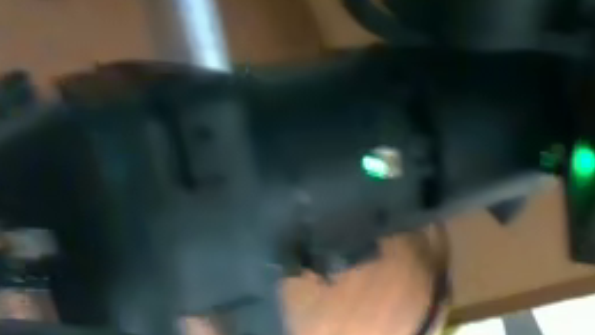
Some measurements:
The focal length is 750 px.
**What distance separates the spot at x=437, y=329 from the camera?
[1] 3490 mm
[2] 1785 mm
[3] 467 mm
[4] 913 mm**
[4] 913 mm

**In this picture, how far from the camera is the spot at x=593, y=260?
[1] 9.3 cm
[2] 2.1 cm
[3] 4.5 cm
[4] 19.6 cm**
[4] 19.6 cm

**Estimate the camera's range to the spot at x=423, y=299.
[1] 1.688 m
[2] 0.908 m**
[2] 0.908 m

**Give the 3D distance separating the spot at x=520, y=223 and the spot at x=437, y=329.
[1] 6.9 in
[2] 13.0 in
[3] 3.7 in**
[1] 6.9 in

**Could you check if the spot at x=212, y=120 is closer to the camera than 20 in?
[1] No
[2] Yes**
[2] Yes

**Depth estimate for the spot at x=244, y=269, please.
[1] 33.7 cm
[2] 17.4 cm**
[2] 17.4 cm

